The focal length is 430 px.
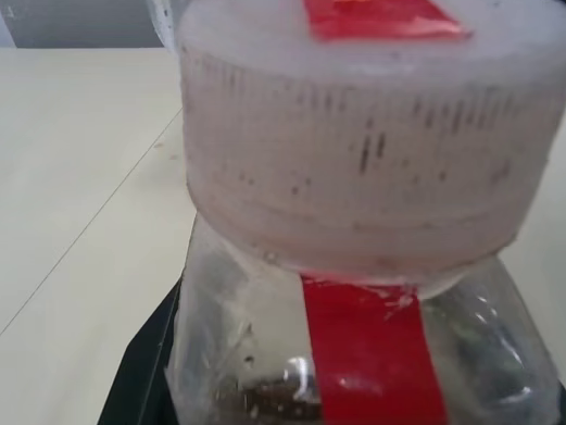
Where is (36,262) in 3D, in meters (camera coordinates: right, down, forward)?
(-0.155, 0.031, 0.263)

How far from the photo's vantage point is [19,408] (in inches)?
7.38

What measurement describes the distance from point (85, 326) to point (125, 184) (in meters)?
0.135

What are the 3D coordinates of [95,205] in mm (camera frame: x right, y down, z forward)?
(-137, -5, 308)

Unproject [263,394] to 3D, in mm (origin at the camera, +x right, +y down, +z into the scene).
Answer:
(-3, 30, 70)

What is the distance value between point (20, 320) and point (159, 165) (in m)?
0.159

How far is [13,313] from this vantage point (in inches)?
9.11

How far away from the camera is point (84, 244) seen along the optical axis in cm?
27.5

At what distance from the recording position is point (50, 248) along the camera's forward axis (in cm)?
27.3

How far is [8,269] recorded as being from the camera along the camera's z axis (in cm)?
25.9

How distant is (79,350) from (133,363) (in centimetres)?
16.9

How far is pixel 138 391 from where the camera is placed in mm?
62

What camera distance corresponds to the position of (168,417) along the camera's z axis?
0.062m

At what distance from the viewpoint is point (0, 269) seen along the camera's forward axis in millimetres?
259

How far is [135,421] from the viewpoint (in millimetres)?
58

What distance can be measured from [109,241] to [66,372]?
95mm
